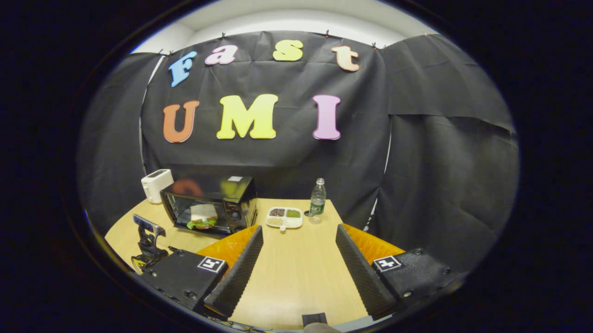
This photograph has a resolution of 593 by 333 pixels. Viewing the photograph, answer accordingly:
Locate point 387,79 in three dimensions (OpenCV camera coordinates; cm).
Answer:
(62.7, -71.8, 69.0)

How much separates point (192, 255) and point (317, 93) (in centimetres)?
91.9

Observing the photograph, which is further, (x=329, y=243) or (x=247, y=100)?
(x=247, y=100)

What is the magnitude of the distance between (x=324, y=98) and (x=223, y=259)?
34.91 inches

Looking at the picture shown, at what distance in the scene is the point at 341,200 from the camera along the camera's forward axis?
943 mm

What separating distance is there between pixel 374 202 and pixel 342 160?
1.535ft

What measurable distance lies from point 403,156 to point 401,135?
0.14 metres

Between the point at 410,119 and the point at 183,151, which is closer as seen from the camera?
the point at 410,119

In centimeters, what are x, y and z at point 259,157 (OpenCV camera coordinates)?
(-21.3, -7.9, 80.6)

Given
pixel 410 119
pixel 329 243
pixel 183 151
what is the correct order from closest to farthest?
1. pixel 329 243
2. pixel 410 119
3. pixel 183 151

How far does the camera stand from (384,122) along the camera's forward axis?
0.78m

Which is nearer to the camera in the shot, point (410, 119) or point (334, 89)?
point (410, 119)

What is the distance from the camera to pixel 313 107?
767mm

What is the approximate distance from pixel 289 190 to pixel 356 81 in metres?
0.89

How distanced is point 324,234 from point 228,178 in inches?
19.75

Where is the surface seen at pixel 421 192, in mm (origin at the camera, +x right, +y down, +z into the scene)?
(655, 137, 562)

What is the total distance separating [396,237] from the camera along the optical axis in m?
0.69

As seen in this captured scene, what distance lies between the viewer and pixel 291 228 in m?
0.60

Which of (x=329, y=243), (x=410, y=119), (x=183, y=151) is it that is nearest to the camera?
(x=329, y=243)

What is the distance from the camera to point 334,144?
83.2cm

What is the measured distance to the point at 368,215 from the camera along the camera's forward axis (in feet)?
3.32

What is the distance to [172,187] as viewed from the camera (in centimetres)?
42.9

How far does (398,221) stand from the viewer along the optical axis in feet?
2.32
